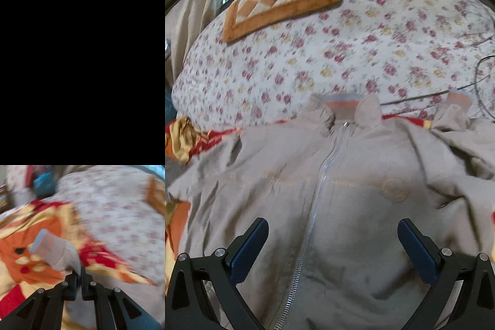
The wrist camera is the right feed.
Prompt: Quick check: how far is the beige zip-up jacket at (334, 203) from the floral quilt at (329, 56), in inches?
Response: around 12.7 in

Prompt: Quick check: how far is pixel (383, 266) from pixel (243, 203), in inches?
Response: around 6.8 in

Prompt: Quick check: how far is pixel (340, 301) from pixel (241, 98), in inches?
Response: around 19.2 in

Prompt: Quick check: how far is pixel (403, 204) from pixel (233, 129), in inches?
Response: around 19.2 in

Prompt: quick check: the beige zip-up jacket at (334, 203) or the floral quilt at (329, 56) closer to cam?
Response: the beige zip-up jacket

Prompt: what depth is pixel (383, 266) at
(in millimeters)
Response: around 104 mm

